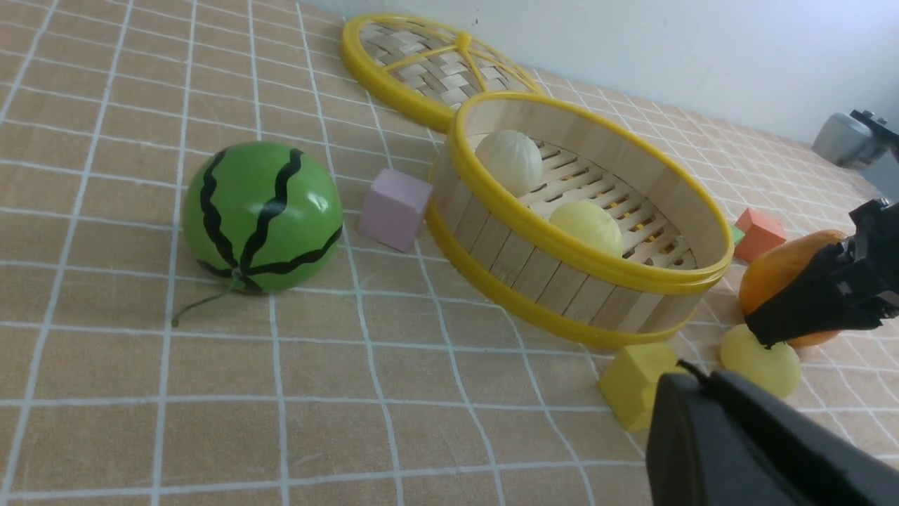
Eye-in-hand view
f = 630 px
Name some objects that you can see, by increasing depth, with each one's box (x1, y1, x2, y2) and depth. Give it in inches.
- green striped watermelon toy: [182, 141, 343, 293], 11.4 in
- yellow block: [598, 343, 686, 432], 14.1 in
- pink block: [359, 169, 432, 252], 15.3 in
- pale green toy vegetable: [549, 201, 624, 257], 15.9 in
- pale green toy vegetable: [719, 324, 801, 398], 16.8 in
- orange toy pumpkin: [738, 230, 846, 348], 19.4 in
- round wooden basket: [426, 92, 733, 348], 19.8 in
- red block: [735, 208, 787, 264], 22.8 in
- round wooden basket: [341, 13, 542, 133], 22.9 in

